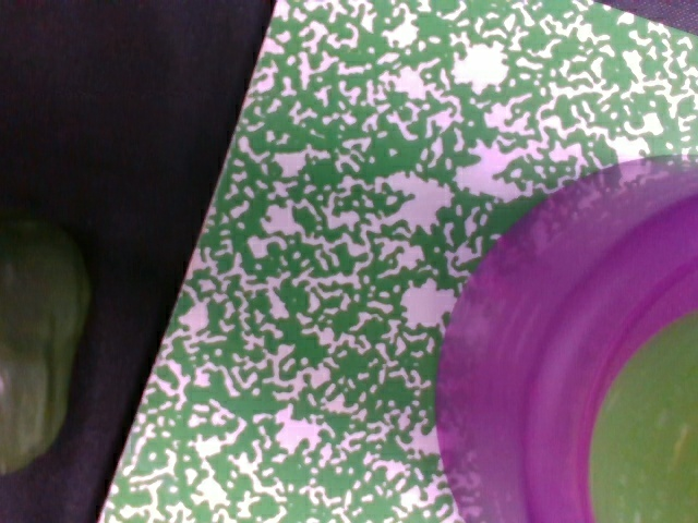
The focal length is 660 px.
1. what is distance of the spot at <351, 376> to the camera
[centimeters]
16.2
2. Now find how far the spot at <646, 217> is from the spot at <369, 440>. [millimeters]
82
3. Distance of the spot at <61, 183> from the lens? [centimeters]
16.9
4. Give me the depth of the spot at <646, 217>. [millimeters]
123
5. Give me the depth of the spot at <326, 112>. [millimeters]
162
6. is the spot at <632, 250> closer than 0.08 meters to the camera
Nope
